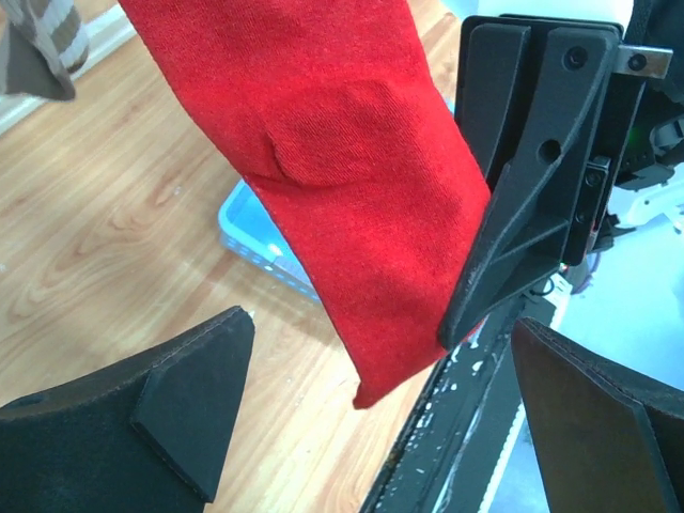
is the fabric @ column 298, row 79 on the gripper's right side
=> no
Tool tip moves 3 cm along its heading. Still short of the fabric @ column 298, row 79 afterwards?
=> yes
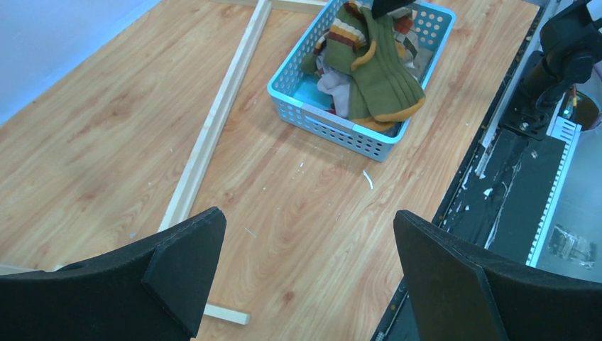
is the blue basket @ column 302, row 103 on the gripper's right side
=> no
Tool tip moves 40 cm along its heading. Still short of the blue basket @ column 302, row 103 afterwards?
=> no
